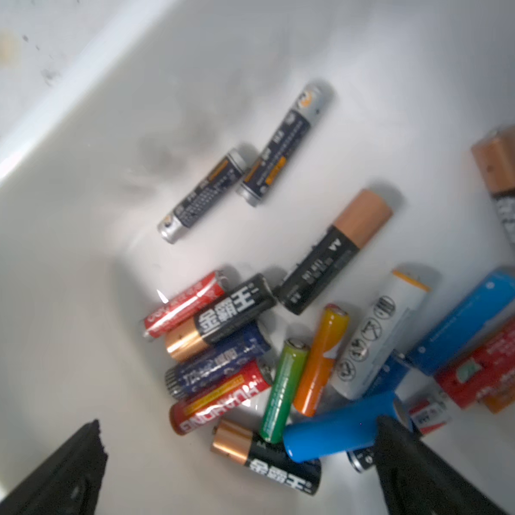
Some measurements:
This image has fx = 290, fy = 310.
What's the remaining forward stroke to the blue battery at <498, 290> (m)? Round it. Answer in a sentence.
The fingertips would come level with the blue battery at <498, 290> after a forward move of 0.03 m.

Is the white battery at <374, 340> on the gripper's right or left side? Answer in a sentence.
To line up with the white battery at <374, 340>, the gripper must shift right.

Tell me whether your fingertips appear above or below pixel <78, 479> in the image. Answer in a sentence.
In the image, the fingertips are above pixel <78, 479>.

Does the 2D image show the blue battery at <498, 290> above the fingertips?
Yes.

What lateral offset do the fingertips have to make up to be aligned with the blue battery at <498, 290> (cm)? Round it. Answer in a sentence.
The left/right displacement of the blue battery at <498, 290> relative to the tool tip is 10 cm to the right.

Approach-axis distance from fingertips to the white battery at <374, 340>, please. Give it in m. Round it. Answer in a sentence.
The approach-axis offset between the TCP and the white battery at <374, 340> is 0.03 m.

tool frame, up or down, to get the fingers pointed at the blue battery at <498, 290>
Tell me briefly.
Move up.

